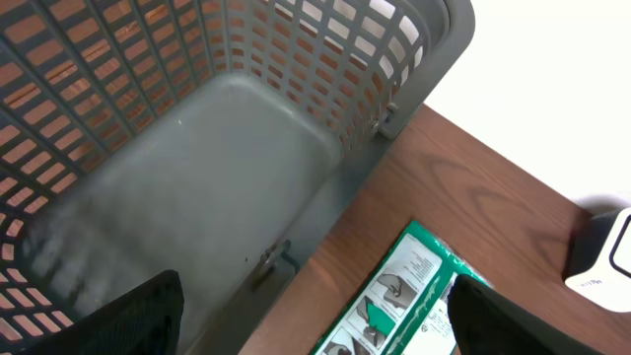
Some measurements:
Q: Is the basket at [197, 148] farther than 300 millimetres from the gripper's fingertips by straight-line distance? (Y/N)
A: Y
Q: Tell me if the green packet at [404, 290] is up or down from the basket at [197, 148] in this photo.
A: down
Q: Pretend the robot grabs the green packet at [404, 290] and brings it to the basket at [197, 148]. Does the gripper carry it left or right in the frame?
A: left
